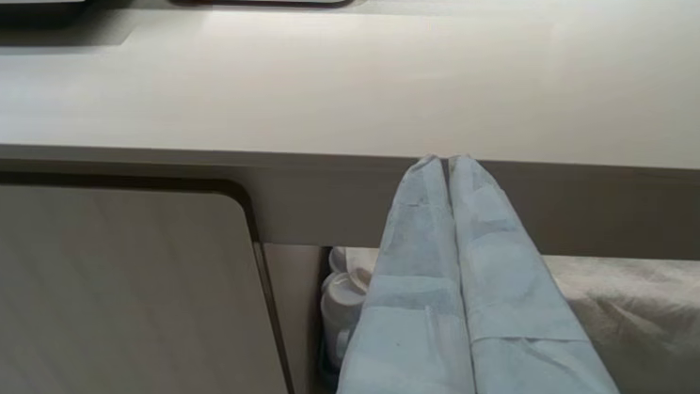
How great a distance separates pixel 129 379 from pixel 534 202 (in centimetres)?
47.9

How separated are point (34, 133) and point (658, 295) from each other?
0.673 meters

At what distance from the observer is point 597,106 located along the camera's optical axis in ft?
1.513

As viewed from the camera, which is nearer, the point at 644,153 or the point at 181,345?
the point at 644,153

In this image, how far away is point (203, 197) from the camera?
46.5 cm

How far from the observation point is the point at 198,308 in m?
0.566

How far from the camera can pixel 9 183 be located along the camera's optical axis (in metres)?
0.484

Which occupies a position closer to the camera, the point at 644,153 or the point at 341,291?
the point at 644,153

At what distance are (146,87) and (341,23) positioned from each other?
18.4cm

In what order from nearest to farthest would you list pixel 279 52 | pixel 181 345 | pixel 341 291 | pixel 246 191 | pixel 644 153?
pixel 644 153, pixel 246 191, pixel 279 52, pixel 181 345, pixel 341 291

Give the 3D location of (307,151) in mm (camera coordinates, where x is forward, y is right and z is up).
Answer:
(435, -29, 31)

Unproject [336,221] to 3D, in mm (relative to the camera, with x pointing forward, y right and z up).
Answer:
(484, -10, -19)

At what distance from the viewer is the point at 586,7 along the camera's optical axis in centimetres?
58.5

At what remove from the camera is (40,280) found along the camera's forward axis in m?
0.563

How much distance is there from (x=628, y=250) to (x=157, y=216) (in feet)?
1.208

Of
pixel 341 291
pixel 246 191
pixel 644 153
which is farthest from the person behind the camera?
pixel 341 291

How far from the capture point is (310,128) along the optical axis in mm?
455

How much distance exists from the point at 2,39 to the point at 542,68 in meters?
0.480

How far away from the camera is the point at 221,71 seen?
51.9 cm

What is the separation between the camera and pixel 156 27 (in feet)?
1.900

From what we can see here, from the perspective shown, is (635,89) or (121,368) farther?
(121,368)

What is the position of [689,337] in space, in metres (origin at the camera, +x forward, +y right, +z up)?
(0.704, 0.408, -0.169)

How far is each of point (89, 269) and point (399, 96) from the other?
0.998ft
